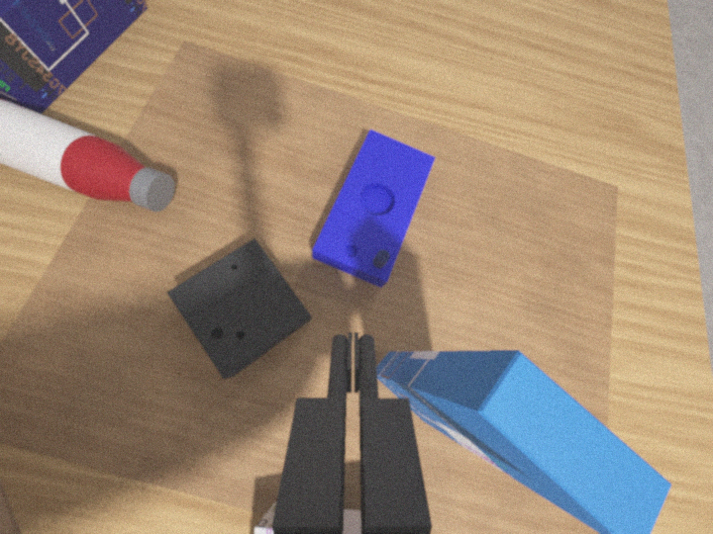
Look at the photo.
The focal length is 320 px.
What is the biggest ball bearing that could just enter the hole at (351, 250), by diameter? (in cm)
1.0
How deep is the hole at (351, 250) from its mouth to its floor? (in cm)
0.4
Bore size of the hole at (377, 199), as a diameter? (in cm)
3.0
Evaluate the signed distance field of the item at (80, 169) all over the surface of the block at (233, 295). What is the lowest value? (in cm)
6.2
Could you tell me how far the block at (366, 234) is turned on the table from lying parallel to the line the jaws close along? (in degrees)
68
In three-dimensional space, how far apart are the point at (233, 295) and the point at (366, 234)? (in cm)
10.9
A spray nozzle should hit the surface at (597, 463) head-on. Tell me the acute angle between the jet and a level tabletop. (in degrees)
90
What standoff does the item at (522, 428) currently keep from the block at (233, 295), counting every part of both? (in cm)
6.2
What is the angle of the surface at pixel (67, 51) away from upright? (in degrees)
0
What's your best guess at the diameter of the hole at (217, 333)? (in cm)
0.8
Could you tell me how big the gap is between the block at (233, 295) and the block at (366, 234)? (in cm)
3.0
